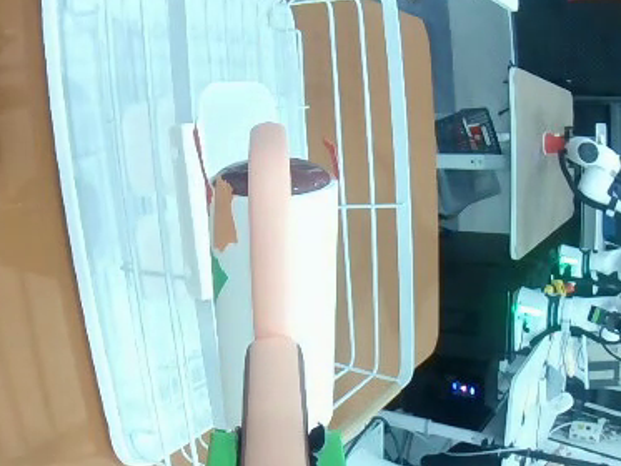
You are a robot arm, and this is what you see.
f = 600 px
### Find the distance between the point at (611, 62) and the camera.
4.13 metres

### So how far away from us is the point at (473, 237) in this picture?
2.81 metres

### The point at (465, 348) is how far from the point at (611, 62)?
3.24 metres

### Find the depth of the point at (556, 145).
2.20 metres

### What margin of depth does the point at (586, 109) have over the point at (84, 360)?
3.87 metres

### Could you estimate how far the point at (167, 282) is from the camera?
0.51 metres

